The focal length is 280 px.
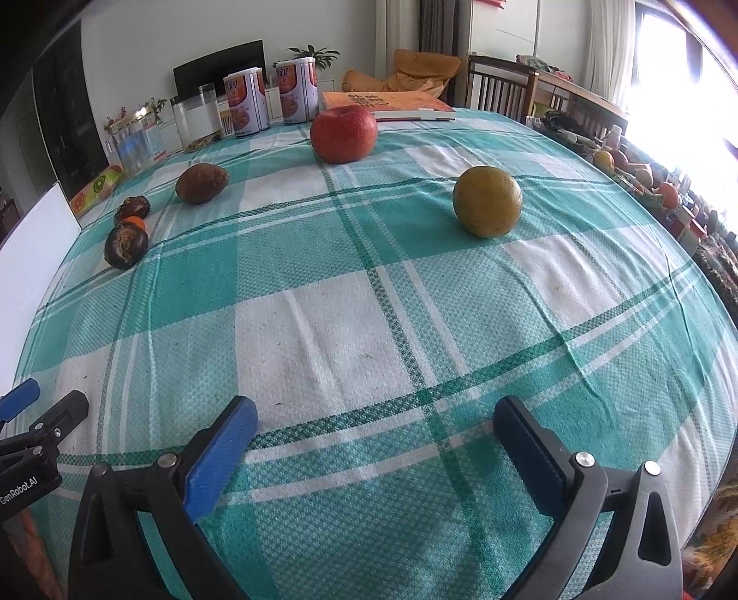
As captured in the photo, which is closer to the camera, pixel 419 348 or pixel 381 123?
pixel 419 348

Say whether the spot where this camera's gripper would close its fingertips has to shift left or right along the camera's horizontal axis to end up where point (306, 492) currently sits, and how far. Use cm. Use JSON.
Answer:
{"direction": "left", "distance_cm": 2.6}

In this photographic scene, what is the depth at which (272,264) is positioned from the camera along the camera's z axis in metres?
0.17

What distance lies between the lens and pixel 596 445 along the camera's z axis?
0.09 m

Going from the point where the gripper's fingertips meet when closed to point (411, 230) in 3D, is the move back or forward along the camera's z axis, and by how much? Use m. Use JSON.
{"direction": "forward", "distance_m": 0.054}

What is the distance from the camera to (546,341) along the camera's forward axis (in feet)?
0.42

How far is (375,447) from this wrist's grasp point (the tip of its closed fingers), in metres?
0.03

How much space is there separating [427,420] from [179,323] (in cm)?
14.3

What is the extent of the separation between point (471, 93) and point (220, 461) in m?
2.48

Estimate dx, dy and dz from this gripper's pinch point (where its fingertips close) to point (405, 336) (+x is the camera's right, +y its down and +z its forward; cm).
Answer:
(1.4, -2.7, 0.3)

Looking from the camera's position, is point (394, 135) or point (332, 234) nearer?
point (332, 234)

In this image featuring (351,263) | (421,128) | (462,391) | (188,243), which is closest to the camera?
(462,391)

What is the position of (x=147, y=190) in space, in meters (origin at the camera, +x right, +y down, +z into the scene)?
(-0.321, -0.180, 0.277)

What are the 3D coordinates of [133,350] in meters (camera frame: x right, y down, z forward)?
(-0.145, 0.020, 0.125)

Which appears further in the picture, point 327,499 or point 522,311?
point 522,311

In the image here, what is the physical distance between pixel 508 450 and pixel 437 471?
0.093 feet

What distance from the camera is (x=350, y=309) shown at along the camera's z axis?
0.14 m

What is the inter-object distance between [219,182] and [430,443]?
25.5cm

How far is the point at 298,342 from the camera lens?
5.14 inches

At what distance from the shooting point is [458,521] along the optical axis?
8.2 centimetres

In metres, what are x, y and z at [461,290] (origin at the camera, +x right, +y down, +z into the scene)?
(0.048, -0.015, 0.150)

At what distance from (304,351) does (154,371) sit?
0.09 meters

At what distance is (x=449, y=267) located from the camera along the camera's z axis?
16.1 centimetres

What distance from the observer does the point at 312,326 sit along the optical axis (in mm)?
136

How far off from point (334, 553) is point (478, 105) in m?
2.46

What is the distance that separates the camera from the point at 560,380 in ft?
0.38

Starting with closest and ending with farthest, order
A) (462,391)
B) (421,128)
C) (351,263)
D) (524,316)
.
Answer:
(462,391) → (524,316) → (351,263) → (421,128)
